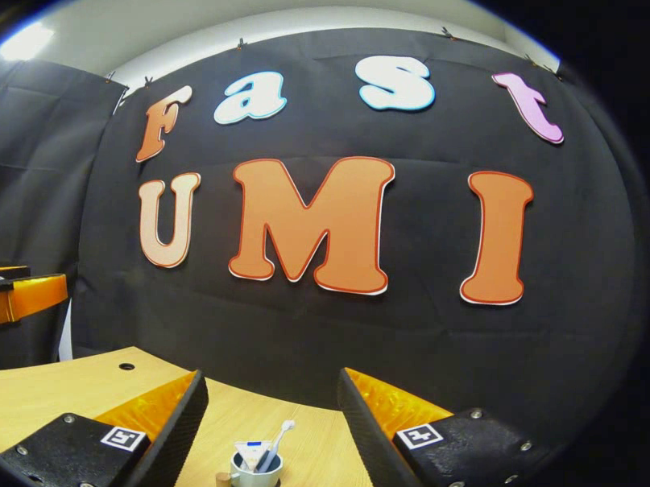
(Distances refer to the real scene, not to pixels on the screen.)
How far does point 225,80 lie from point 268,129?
34.1cm

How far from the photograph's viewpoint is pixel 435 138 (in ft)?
1.591

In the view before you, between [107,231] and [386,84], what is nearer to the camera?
[386,84]

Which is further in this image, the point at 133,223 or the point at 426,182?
the point at 133,223

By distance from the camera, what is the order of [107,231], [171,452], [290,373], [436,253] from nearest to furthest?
[171,452]
[436,253]
[290,373]
[107,231]

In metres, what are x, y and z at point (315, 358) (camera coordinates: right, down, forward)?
(-0.011, 0.285, 0.523)

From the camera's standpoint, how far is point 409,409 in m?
0.092

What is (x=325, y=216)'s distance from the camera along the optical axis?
0.511 meters

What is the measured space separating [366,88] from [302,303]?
1.974 feet

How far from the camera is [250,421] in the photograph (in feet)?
1.446

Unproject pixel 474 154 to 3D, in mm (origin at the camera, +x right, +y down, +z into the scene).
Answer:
(330, -218, 461)

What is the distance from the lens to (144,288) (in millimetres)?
648

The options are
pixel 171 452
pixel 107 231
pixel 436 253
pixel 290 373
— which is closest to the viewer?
pixel 171 452

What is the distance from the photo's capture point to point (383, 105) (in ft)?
1.711

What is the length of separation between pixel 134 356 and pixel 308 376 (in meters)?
0.593

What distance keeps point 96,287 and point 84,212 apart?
0.334m

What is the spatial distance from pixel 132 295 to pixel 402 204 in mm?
829

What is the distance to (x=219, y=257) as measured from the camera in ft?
1.884

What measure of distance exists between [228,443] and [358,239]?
0.532m

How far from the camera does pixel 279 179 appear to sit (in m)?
0.540

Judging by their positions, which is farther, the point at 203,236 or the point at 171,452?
the point at 203,236

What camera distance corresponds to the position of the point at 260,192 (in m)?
0.547

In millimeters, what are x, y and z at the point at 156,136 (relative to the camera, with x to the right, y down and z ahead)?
(-549, -445, 693)
